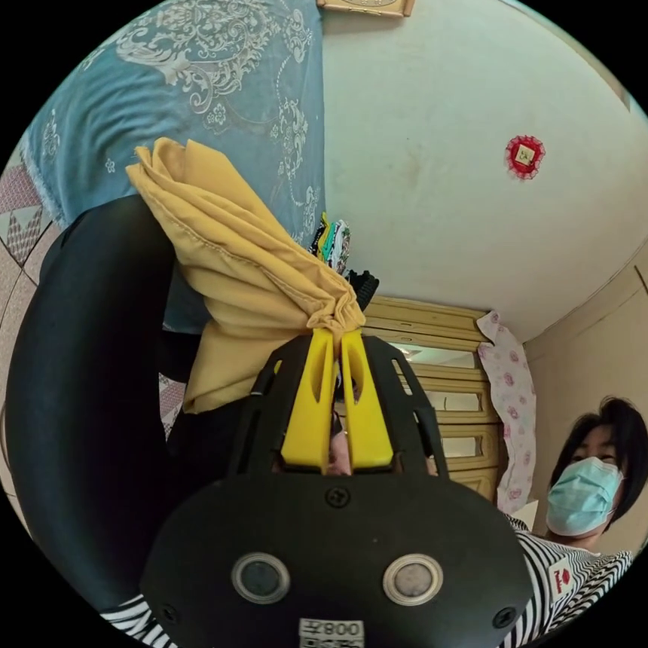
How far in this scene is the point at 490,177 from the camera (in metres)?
0.949

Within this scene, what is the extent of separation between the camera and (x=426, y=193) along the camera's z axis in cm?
123.1

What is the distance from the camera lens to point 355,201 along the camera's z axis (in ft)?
4.667

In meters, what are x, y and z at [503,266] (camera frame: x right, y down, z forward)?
(1.693, -0.583, 1.529)

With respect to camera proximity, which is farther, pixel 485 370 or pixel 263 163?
pixel 485 370

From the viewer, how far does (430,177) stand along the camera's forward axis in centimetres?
112.1

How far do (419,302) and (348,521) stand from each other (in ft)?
8.127

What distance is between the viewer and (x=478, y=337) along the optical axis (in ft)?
6.548

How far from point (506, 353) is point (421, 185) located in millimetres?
2046

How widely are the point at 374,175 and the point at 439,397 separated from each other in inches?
78.40

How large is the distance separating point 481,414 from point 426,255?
5.528ft

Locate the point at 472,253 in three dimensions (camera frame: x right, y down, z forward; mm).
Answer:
(1309, -651, 1547)

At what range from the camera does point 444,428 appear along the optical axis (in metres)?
1.651

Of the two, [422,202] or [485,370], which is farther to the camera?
[485,370]

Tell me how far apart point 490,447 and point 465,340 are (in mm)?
1177

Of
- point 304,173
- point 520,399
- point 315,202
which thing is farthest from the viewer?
point 520,399

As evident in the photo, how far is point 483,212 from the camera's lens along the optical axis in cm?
118.9

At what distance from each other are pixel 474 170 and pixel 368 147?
717 mm

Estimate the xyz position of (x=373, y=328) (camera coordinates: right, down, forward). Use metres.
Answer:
(0.499, 0.045, 2.104)

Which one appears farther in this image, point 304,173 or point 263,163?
point 304,173

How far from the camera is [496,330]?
6.518ft

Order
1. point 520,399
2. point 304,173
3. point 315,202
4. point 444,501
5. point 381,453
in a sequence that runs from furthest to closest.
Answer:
point 520,399, point 315,202, point 304,173, point 381,453, point 444,501

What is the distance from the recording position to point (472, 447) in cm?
153.4
